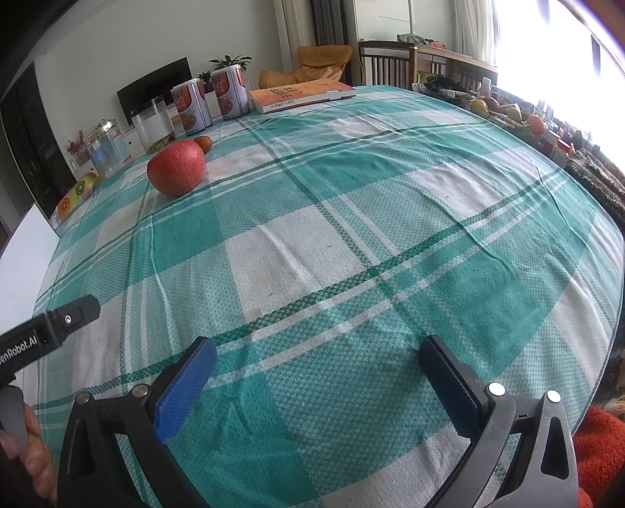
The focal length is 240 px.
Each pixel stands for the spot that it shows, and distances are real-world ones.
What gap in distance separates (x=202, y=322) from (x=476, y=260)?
17.9 cm

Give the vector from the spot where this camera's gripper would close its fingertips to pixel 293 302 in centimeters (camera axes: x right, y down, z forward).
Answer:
(-1.4, -1.8, 0.4)

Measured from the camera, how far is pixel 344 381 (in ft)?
0.34

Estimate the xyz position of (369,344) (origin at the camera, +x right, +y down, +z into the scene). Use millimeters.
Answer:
(26, 37, 113)

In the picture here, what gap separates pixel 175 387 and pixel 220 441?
0.04 meters

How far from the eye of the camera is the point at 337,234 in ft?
0.54

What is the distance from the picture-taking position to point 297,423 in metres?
0.09

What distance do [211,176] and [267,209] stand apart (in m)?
0.11

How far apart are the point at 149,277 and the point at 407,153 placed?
27.9 cm

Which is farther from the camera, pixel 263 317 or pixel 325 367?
pixel 263 317

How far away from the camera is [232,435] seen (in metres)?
0.09

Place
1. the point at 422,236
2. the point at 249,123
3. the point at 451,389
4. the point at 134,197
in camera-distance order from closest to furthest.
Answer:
the point at 451,389, the point at 422,236, the point at 134,197, the point at 249,123

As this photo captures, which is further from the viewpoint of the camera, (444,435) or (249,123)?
(249,123)

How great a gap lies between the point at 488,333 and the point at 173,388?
151mm

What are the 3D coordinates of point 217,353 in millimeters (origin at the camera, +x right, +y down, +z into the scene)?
(-53, 45, 117)

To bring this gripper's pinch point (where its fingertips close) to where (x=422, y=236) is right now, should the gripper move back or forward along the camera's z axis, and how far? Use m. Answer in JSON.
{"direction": "forward", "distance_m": 0.025}

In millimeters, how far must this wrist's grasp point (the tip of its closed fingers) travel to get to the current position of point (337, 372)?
27

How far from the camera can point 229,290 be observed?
14.3 cm

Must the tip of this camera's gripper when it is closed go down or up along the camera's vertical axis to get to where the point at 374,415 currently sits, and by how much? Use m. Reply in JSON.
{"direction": "down", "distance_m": 0.029}

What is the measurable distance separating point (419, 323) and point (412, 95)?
57.8 centimetres

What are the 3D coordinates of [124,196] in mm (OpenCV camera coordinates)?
(-298, -112, 272)

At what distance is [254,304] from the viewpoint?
0.13 meters

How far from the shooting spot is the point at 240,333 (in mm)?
124

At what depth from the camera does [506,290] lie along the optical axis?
0.12 meters

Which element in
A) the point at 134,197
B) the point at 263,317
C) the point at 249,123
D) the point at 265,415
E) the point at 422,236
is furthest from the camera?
the point at 249,123

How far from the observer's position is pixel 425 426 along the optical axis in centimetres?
8.4

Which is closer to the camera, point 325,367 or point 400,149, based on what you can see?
point 325,367
